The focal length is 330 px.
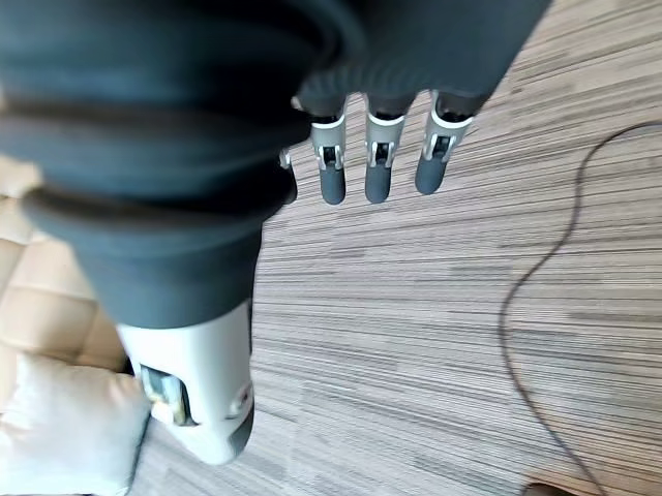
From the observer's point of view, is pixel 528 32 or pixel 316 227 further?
pixel 316 227

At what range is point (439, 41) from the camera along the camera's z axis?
0.07m

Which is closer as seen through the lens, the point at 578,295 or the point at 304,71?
the point at 304,71

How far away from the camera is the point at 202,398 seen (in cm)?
8.2

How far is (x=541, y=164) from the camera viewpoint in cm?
64.8

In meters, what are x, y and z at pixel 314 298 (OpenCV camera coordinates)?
(-0.004, 0.093, 0.867)

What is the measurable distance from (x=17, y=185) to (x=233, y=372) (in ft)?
6.39

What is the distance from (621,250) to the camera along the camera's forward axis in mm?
534

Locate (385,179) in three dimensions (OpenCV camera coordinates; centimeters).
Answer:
(3.4, -4.2, 16.3)

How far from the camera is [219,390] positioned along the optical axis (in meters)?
0.08

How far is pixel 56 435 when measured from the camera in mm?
944

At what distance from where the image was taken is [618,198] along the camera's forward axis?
55.7cm

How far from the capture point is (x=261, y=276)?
1.02m

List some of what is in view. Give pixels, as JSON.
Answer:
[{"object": "white cushion", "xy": [67, 433]}]

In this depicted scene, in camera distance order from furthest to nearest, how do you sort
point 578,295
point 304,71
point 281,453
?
point 281,453
point 578,295
point 304,71

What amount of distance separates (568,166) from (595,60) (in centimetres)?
24.5

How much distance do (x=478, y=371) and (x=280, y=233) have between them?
66.5cm

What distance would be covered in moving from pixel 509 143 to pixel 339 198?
703 millimetres
